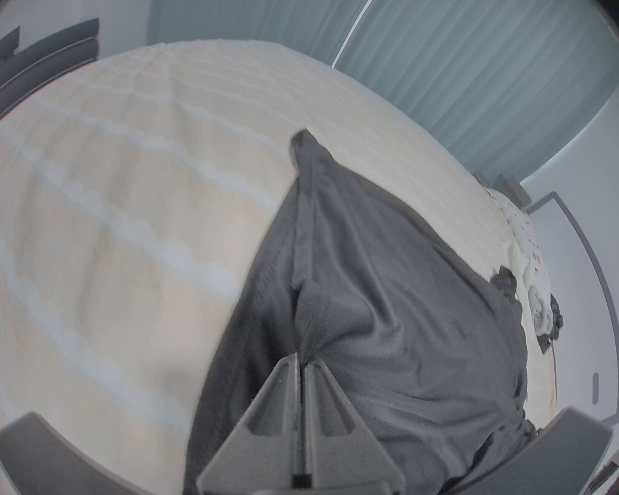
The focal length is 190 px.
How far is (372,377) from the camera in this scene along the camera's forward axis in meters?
0.113

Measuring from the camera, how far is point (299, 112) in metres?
0.275

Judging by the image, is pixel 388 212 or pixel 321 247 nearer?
pixel 321 247

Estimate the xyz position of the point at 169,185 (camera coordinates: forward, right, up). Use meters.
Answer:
(0.123, -0.105, 0.049)

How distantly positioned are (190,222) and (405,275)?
0.600 feet

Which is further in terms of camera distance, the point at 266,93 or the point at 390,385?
the point at 266,93

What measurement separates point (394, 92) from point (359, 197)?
4.568 ft

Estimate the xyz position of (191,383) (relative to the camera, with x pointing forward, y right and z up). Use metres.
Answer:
(0.075, -0.060, -0.069)

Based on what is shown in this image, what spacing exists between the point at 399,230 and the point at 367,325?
118mm

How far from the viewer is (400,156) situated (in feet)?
1.227

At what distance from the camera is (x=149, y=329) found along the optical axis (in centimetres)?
7.8

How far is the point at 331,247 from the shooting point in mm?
148

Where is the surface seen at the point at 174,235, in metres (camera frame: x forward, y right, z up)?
(0.108, -0.086, 0.009)

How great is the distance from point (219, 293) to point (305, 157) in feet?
0.500

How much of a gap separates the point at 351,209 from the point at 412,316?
109 mm

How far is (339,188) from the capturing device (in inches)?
7.02

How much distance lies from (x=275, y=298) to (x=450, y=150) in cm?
174.7

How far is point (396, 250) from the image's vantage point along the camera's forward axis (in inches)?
7.11

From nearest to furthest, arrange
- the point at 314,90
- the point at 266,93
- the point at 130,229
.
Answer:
the point at 130,229, the point at 266,93, the point at 314,90

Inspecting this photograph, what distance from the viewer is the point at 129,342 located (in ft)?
0.228

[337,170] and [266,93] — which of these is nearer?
[337,170]

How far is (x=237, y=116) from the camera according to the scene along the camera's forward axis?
0.662 ft

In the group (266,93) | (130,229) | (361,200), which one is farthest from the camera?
(266,93)
